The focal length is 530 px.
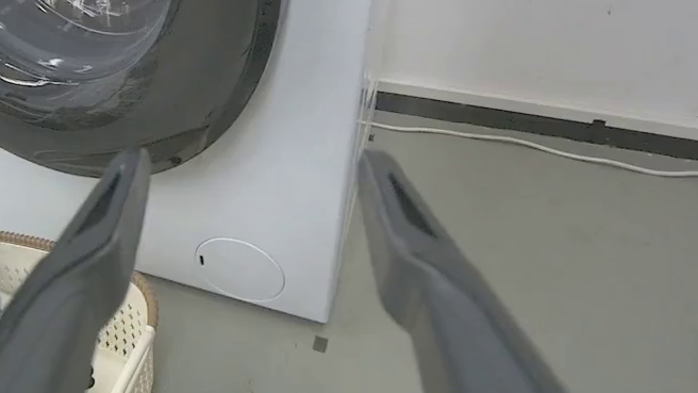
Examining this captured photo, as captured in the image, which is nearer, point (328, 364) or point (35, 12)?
point (35, 12)

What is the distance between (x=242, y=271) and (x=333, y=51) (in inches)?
12.46

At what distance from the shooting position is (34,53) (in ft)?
1.602

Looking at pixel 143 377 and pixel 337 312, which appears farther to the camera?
pixel 337 312

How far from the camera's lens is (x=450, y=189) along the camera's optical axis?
92.9cm

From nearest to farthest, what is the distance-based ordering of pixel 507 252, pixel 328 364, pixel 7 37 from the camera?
pixel 7 37
pixel 328 364
pixel 507 252

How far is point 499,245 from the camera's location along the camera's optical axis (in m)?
0.845

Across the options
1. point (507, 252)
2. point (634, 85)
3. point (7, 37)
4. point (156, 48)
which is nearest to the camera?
point (156, 48)

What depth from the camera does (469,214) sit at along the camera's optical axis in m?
0.886

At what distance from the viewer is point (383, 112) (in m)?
1.068

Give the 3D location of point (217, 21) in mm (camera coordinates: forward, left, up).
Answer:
(372, 97, 132)

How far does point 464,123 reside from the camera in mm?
1058

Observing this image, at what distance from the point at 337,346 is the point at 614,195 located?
556 mm

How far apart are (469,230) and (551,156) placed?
0.273m

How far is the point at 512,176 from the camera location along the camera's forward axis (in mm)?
971

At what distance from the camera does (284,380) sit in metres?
0.640

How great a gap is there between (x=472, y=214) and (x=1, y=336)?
85.6cm

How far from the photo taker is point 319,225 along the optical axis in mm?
551

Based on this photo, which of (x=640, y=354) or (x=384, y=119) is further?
(x=384, y=119)

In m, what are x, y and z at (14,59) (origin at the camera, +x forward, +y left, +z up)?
(0.483, 0.351, 0.143)

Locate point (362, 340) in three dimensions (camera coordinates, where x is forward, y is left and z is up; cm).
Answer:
(69.7, -1.3, -17.8)

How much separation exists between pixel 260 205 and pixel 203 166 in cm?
7.2

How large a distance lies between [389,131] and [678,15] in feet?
1.576
